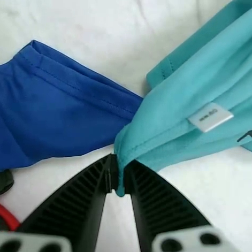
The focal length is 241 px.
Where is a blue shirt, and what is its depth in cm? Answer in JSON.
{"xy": [40, 112], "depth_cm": 18.4}
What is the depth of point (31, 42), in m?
0.181
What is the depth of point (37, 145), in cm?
18.4
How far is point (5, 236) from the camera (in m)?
0.073
